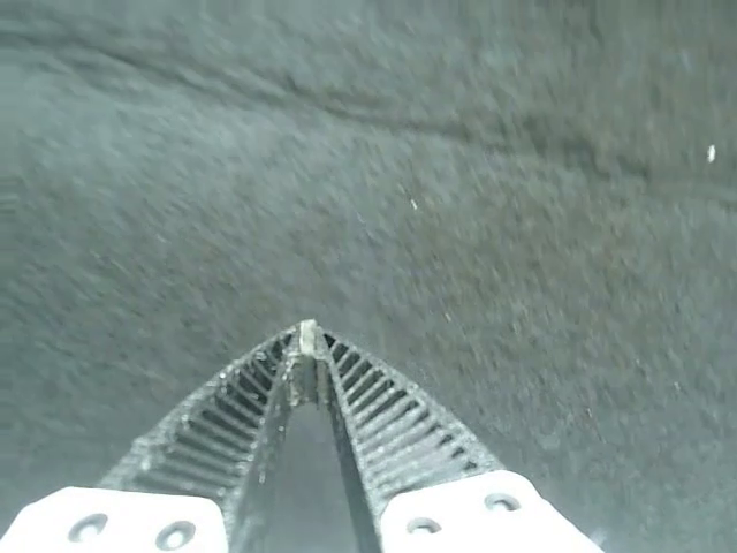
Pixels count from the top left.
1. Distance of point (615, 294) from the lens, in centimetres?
Its depth is about 17 cm.
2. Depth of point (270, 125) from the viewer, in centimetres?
Estimated at 15 cm.
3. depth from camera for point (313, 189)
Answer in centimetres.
Maybe 15 cm.
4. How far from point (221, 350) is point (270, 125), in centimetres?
Roughly 6 cm.
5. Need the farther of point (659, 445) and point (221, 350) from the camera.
point (659, 445)
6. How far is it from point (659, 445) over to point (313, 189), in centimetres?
Best guess: 13 cm.
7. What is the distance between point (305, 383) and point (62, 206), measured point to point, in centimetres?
Straight line: 8 cm.
